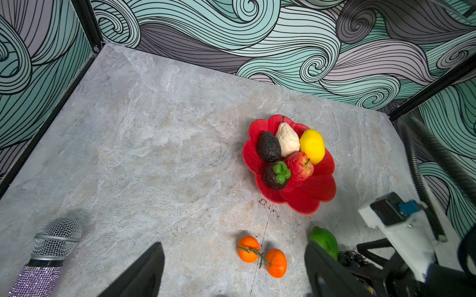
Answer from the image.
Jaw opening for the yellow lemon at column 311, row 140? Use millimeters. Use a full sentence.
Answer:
The yellow lemon at column 311, row 140 is roughly 73 mm across.
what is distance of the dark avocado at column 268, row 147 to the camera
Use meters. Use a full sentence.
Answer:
In this image, the depth of the dark avocado at column 268, row 147 is roughly 0.408 m.
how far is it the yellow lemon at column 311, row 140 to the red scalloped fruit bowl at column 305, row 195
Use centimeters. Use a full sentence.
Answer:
The 3D distance between the yellow lemon at column 311, row 140 and the red scalloped fruit bowl at column 305, row 195 comes to 12.7 cm.
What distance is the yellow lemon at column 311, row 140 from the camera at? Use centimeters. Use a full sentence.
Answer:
The camera is separated from the yellow lemon at column 311, row 140 by 41.6 cm.
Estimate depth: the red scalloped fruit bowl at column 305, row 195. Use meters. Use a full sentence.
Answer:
The range from the camera to the red scalloped fruit bowl at column 305, row 195 is 0.406 m.
